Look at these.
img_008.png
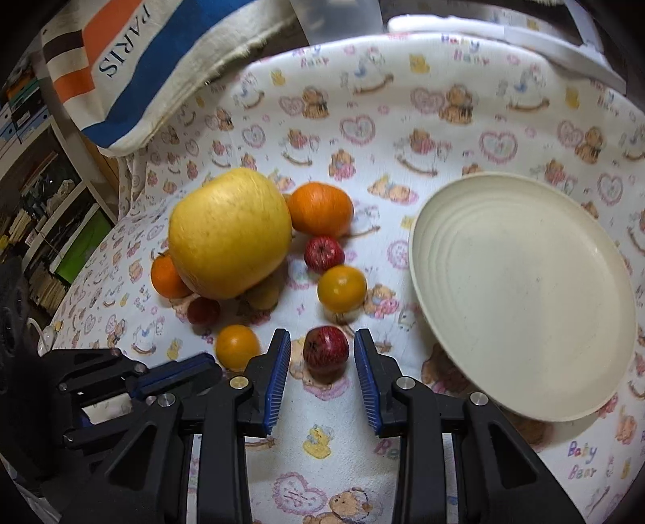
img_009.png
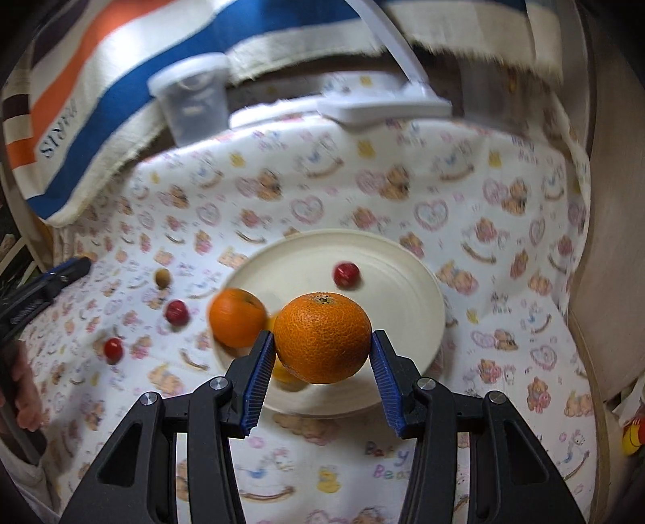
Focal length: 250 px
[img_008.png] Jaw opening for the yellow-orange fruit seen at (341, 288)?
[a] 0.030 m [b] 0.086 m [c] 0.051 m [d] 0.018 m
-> a
